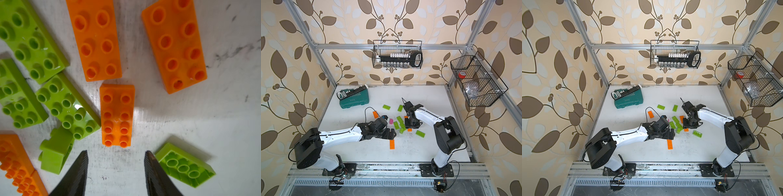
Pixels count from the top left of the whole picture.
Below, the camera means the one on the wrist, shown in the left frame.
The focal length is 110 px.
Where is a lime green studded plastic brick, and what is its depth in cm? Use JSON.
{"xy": [11, 95], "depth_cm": 10.1}
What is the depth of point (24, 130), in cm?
13.6
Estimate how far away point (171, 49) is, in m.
0.084
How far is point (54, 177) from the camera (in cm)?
16.7
